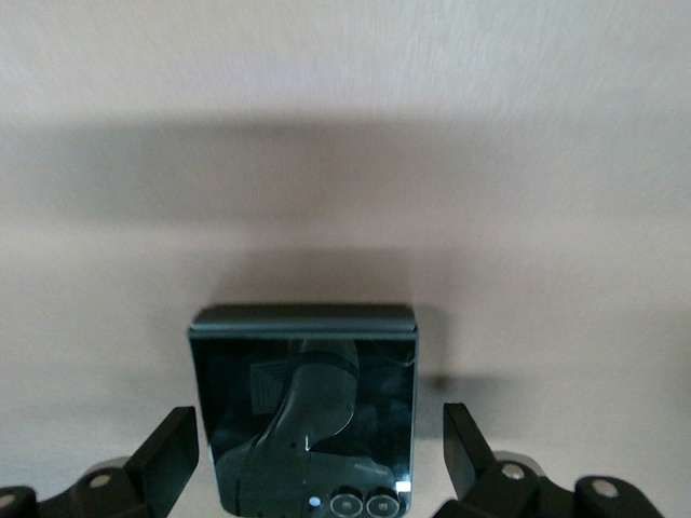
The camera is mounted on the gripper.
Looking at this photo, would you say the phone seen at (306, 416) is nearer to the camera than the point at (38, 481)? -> yes
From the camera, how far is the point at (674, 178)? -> Its depth is about 11.9 cm.
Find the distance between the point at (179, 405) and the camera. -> The depth is 15.2 cm.
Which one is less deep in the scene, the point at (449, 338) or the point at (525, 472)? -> the point at (525, 472)
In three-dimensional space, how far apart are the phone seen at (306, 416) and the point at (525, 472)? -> Roughly 6.3 cm in a straight line.
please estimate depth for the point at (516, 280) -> About 13.1 cm.
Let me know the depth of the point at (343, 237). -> Roughly 12.8 cm.
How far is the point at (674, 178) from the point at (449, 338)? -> The distance is about 8.0 cm.
